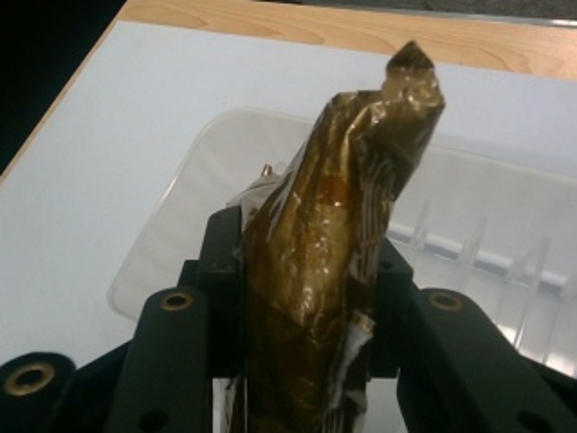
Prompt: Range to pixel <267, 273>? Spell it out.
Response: Seven centimetres.

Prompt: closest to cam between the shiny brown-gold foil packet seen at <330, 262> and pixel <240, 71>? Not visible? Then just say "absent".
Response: The shiny brown-gold foil packet seen at <330, 262>.

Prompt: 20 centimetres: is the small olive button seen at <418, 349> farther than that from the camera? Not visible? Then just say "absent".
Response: absent

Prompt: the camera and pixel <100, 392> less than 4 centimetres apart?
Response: No.

